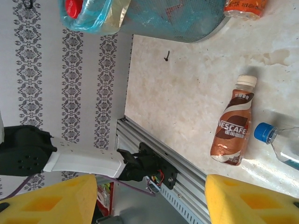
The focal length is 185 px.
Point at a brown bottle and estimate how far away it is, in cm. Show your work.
Location: (233, 131)
Edges: (224, 162), (248, 75)
Size in pixels = sqrt((248 - 224)^2 + (162 - 75)^2) = 90 px
True size ≈ 16.1 cm
Depth = focal length * true size / size in pixels = 185 * 16.1 / 90 = 33.1 cm
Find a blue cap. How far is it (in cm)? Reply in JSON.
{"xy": [264, 132], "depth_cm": 29.0}
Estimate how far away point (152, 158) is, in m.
0.578
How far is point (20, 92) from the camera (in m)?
0.607
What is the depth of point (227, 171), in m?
0.393
